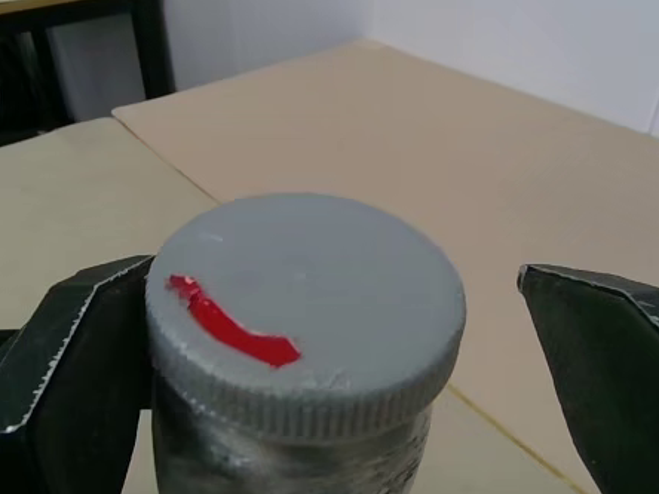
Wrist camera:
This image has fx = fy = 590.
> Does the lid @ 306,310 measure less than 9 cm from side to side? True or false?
true
